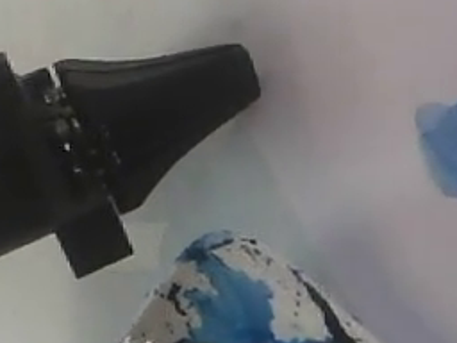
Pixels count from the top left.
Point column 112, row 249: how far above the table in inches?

3.4 inches

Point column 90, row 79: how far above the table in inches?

2.7 inches

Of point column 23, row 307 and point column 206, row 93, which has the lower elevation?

point column 23, row 307

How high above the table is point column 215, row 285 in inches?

0.8 inches

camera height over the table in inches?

10.2 inches

